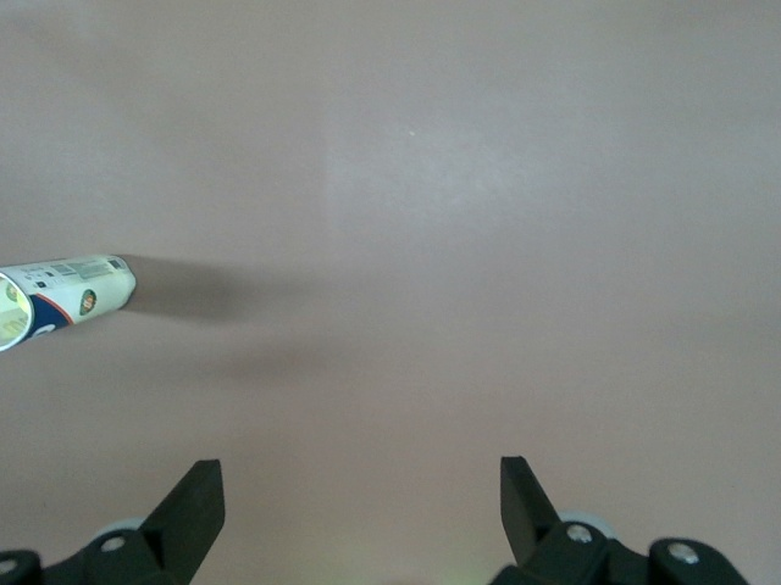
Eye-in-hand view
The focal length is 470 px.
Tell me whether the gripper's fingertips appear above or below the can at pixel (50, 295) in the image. The gripper's fingertips appear below the can at pixel (50, 295) in the image.
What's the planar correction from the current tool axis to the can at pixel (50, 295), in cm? Move the gripper 30.6 cm left and 2.7 cm up.
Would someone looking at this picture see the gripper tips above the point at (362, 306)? No.
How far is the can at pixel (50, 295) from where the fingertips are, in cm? Distance is 41.5 cm.
